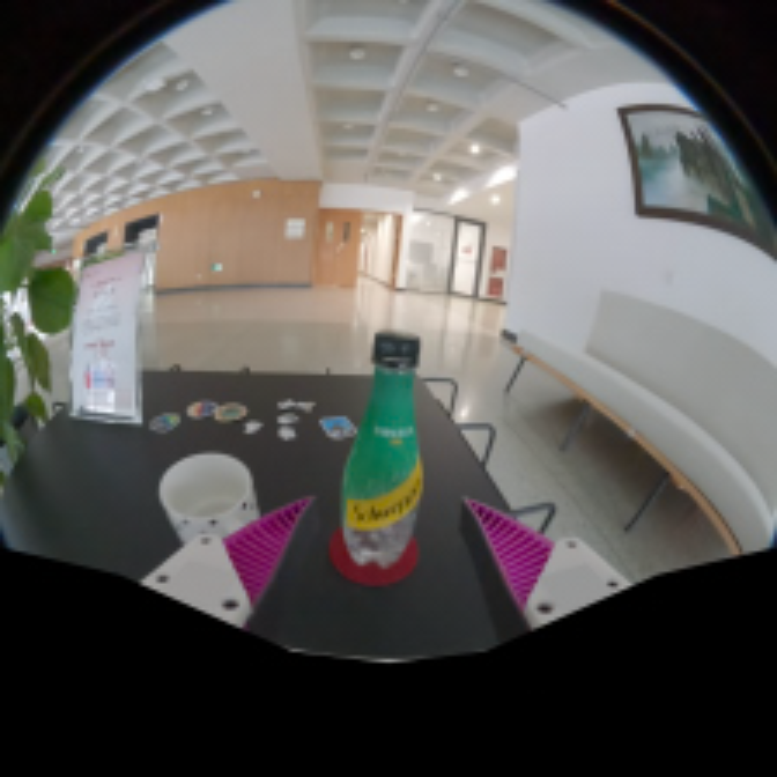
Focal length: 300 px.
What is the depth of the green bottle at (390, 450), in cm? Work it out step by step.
True span ≈ 4.5 cm
Opposite edges: (352, 450), (417, 450)
Span in the image = 417 - 352 = 65 px
Distance from the camera = focal length · true span / span in the image = 300 · 4.5 / 65 = 20.8 cm
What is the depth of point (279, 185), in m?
5.853
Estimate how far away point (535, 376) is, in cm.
227.5
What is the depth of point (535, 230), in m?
2.671
